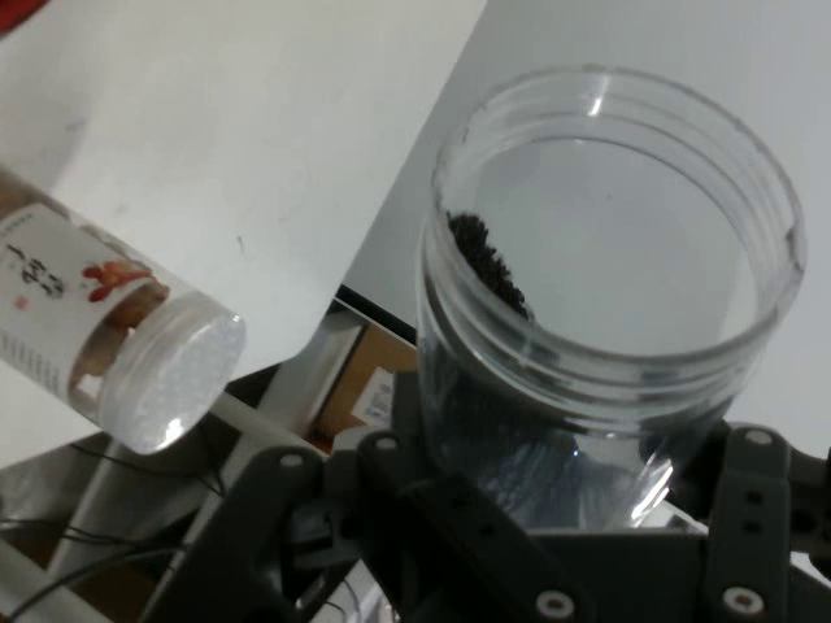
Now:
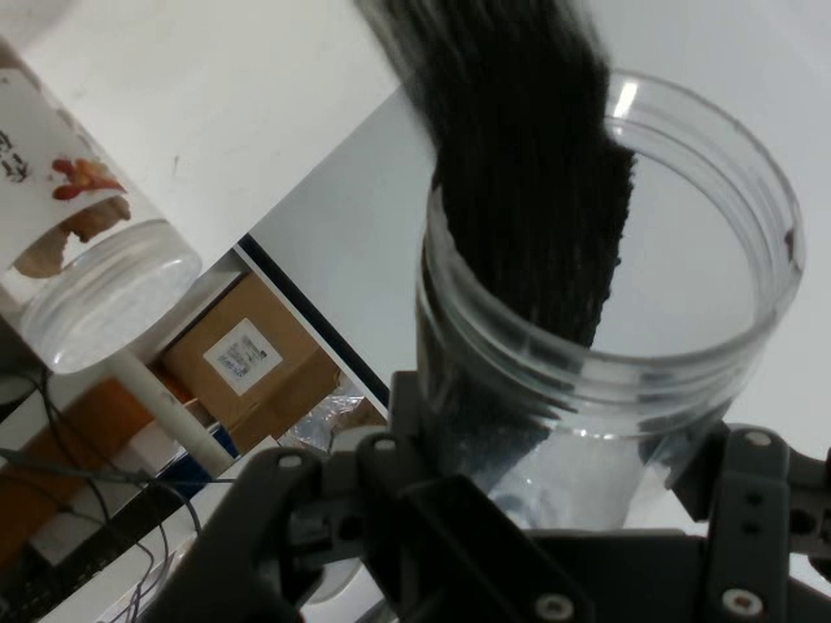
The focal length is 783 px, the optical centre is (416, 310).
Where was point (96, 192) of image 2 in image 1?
[126, 285]
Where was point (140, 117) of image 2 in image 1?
[187, 212]
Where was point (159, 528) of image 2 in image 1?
[346, 583]
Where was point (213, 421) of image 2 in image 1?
hidden
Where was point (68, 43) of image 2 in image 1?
[90, 168]
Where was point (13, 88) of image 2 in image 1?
[37, 220]
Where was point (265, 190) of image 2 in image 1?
[338, 241]
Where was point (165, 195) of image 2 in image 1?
[242, 274]
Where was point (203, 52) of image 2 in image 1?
[220, 136]
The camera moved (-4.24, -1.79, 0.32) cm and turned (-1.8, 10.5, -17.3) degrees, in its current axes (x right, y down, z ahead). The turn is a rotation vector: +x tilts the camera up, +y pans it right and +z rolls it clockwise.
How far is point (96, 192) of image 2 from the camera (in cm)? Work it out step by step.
Same point in image 1: (126, 285)
Lens distortion: small
With the camera's turn undone = (126, 285) rotated by (1.8, -10.5, 17.3) degrees = (-23, 141)
Parallax in x = -23 - 96 = -119 px
Pixels from centre = -23 - 416 = -439 px
Depth = (focal length * move right - pixels from centre * move ahead) / parallax = (783 * (-4.24) - (-439) * 0.32) / (-119) = (-3319.92 - (-140.48)) / (-119) = -3179.44 / (-119) = 26.7 cm
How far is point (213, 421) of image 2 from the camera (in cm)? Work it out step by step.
Same point in image 1: hidden, so can't triangulate
Estimated depth: about 133.7 cm
